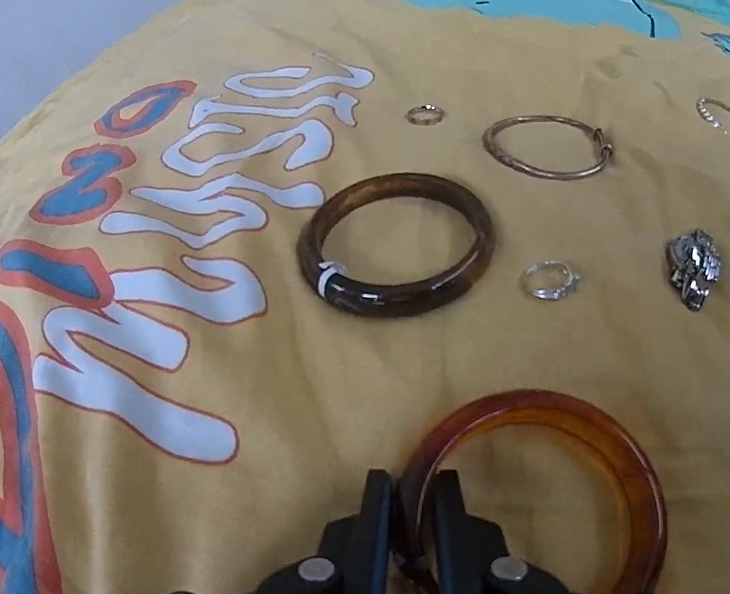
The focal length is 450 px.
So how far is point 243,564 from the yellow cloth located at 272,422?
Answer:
Approximately 4.3 cm.
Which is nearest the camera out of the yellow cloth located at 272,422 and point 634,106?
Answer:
Looks like the yellow cloth located at 272,422.
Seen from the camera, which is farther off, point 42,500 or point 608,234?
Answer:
Point 608,234 is more distant.
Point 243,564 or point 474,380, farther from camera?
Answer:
Looks like point 474,380.
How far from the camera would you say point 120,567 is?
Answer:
About 10.3 cm from the camera.
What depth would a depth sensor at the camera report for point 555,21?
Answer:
Somewhere near 32.0 cm.
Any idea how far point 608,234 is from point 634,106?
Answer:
13.0 cm
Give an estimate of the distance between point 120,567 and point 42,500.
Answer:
Looks like 4.7 cm.
